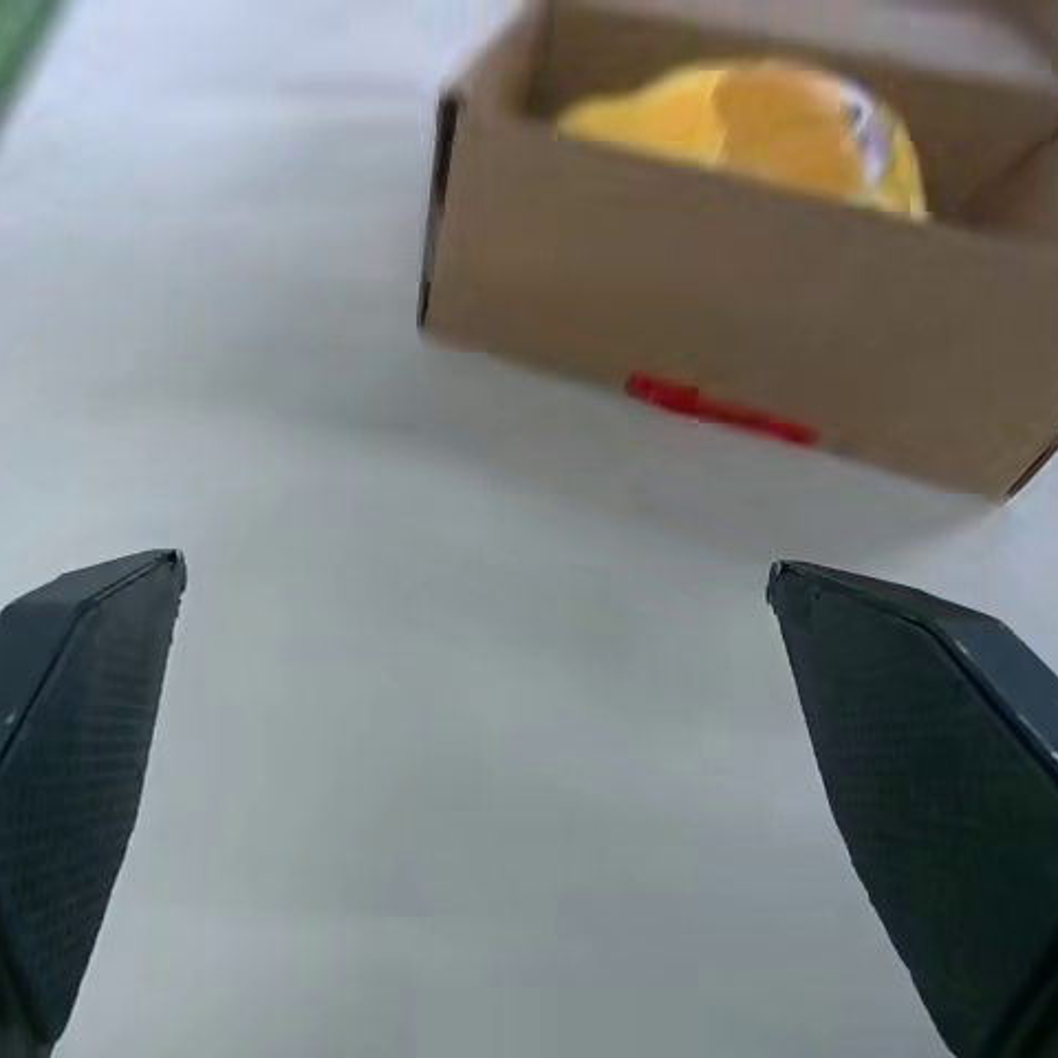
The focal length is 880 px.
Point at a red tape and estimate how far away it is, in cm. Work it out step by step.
Location: (719, 411)
Endpoints: (626, 384), (813, 435)
Apparent span = √((813 − 626)² + (435 − 384)²) = 194 px
Physical span ≈ 4.7 cm
Distance from the camera = focal length × physical span ÷ apparent span = 880 × 4.7 ÷ 194 = 21.3 cm
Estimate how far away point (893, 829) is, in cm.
7.6
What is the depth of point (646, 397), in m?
0.22
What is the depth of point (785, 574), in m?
0.10
